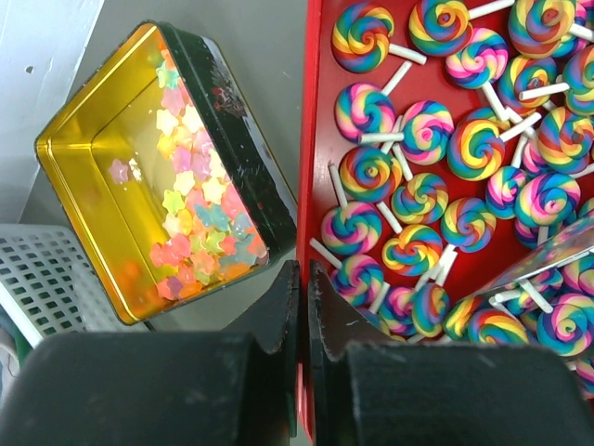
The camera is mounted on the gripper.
> the depth at point (439, 386)? Measure in cm. Answer in JSON.
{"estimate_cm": 3.1}
> Assess if point (196, 426) is at a larger distance from the camera than point (367, 25). Answer in JSON.
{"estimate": false}
> Need depth of point (519, 68) from the camera. Measure in cm. Answer in JSON.
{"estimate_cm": 15.0}
> Point (577, 366) to point (367, 25), how far? Measure in cm. Answer in JSON.
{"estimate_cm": 17.5}
> Compare the depth of point (47, 218) and point (353, 278). Which is farther? Answer in JSON.
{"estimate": "point (47, 218)"}
